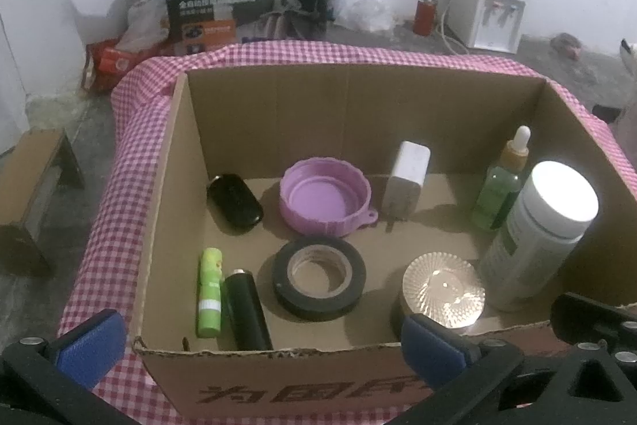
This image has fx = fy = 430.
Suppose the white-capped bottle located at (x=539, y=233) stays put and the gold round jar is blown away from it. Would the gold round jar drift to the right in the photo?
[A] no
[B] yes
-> A
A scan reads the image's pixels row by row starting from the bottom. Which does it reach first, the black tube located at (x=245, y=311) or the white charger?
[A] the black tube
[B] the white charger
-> A
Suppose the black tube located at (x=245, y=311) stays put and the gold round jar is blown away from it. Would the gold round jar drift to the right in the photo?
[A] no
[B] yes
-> B
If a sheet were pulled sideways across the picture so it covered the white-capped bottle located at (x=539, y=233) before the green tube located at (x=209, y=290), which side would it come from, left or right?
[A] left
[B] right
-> B
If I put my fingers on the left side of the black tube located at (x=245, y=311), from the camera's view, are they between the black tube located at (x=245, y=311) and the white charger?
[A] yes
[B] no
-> B
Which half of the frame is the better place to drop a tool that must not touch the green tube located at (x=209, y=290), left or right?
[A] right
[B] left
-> A
